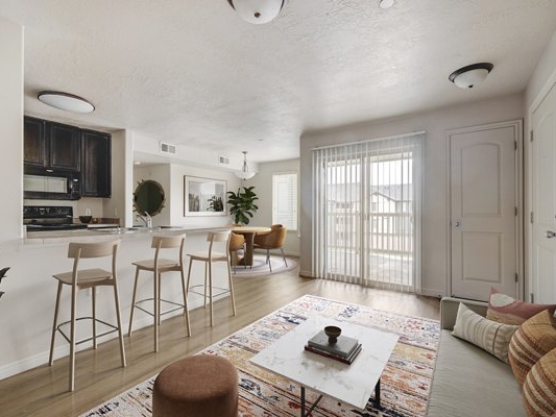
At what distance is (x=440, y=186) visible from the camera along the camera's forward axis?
3.93 meters

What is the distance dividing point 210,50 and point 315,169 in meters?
2.90

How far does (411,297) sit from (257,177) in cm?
522

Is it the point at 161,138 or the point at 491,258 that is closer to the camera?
the point at 491,258

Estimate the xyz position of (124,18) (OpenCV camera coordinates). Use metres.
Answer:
(-1.10, -1.36, 1.98)

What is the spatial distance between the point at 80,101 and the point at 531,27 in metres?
4.37

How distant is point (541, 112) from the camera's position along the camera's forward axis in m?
2.71

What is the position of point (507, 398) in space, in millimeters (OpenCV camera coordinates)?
(991, 824, 1266)

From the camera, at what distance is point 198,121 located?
4313 mm

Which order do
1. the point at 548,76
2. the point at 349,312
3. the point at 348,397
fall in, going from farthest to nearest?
the point at 349,312 > the point at 548,76 > the point at 348,397

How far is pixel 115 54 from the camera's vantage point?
246cm

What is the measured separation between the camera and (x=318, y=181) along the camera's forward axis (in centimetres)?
493

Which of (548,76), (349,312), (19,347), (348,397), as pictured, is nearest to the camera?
(348,397)

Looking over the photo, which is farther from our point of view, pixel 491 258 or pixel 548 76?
pixel 491 258

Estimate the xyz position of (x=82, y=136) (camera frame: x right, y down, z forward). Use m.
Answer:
(-3.12, -1.16, 4.39)

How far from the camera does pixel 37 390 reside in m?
1.84

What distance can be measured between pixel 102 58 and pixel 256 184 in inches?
224

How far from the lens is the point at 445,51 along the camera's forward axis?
98.1 inches

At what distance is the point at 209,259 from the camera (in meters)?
3.08

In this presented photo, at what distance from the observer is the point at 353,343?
5.60ft

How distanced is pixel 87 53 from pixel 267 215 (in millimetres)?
5869

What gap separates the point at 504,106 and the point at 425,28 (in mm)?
2113

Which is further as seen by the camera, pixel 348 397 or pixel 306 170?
pixel 306 170
